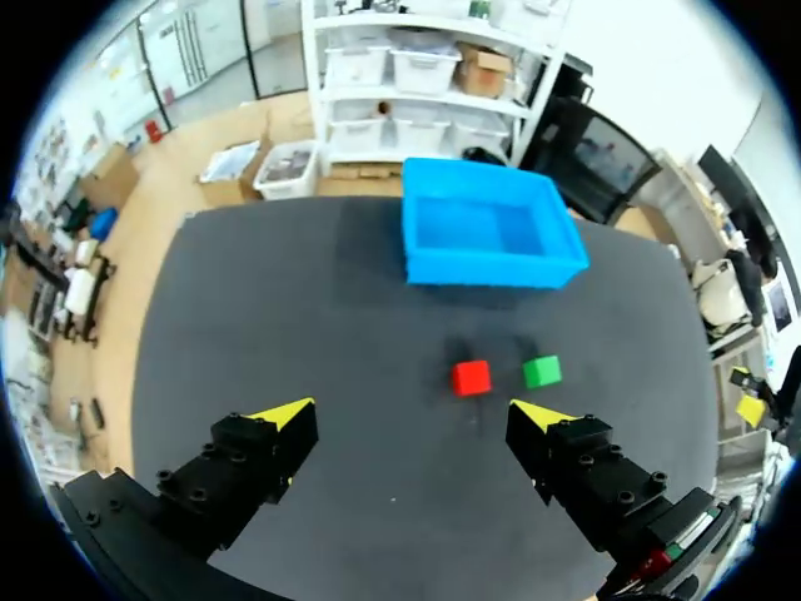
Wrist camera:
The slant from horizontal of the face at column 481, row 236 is 1°.
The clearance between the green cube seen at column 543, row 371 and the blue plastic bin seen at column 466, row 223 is 0.094 meters.
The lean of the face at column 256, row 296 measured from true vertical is 90°.
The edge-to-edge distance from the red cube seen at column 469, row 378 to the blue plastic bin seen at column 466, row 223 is 0.097 meters.
